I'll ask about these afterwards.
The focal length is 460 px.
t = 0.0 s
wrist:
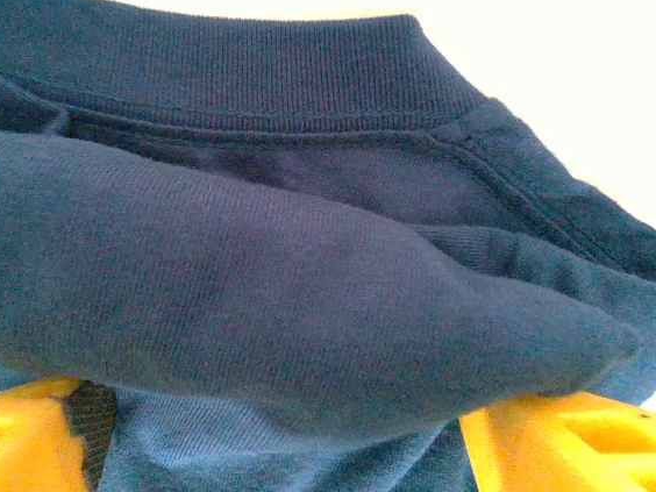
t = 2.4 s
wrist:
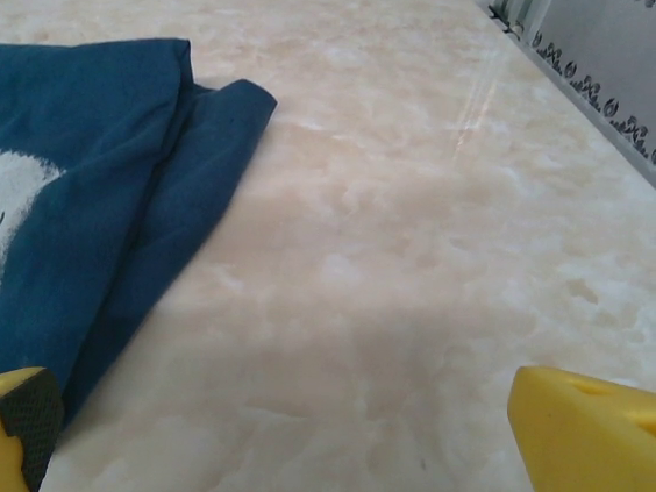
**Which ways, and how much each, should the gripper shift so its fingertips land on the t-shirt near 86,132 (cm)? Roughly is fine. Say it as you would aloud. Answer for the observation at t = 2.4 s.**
left by nine centimetres, up by two centimetres and forward by fourteen centimetres

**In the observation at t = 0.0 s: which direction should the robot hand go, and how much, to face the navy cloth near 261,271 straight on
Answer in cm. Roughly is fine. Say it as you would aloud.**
left by zero centimetres and up by three centimetres

